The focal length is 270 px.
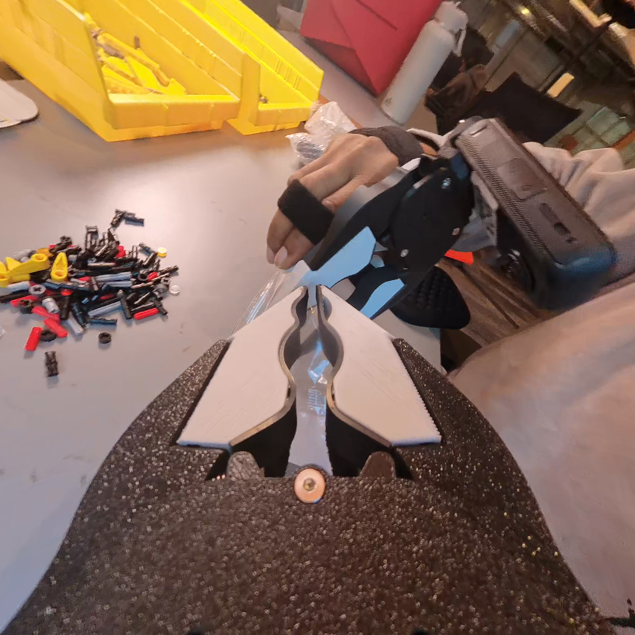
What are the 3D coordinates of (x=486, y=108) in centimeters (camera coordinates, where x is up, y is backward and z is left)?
(85.1, -108.7, -69.2)

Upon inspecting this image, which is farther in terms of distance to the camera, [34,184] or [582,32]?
[582,32]

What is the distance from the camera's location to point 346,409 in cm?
7.2

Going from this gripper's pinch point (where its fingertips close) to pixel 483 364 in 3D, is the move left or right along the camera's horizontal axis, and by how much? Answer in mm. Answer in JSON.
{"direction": "right", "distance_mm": 186}

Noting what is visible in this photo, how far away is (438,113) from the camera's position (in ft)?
10.518

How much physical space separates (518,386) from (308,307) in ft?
0.764

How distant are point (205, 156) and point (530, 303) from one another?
3606 millimetres

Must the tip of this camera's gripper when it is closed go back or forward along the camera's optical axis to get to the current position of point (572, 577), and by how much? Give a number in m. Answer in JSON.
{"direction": "back", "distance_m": 0.108}

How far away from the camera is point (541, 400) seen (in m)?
0.224

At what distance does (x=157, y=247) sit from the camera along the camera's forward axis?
0.251 m

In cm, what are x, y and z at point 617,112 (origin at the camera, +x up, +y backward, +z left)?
(337.4, -439.4, -495.0)

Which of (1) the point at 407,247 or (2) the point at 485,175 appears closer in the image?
(2) the point at 485,175

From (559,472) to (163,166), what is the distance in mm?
478

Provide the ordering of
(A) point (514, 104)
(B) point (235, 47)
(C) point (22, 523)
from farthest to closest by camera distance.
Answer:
1. (A) point (514, 104)
2. (B) point (235, 47)
3. (C) point (22, 523)

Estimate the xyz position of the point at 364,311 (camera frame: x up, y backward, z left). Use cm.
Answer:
(0.5, -20.3, -3.6)

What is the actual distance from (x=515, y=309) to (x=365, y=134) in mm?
3138

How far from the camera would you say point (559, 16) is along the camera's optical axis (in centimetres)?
412.1

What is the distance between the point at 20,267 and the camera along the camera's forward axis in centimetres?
17.8

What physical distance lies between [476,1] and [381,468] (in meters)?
7.181

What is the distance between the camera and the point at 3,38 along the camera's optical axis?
266 millimetres

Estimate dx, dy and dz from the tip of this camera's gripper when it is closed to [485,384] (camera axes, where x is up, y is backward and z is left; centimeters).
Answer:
(-8.3, -12.0, -17.2)

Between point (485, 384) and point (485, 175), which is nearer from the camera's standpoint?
point (485, 175)

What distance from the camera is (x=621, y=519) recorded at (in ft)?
0.532

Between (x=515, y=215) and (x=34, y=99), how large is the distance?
0.456m

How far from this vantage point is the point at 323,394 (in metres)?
0.248

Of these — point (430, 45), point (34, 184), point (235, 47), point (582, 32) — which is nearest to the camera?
point (34, 184)

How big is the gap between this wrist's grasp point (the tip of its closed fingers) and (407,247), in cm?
6.9
